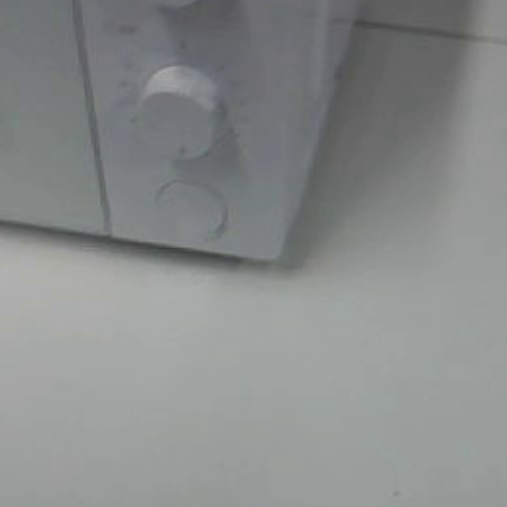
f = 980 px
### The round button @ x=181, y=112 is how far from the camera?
17.0 inches

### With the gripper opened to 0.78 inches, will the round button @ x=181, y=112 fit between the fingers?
No

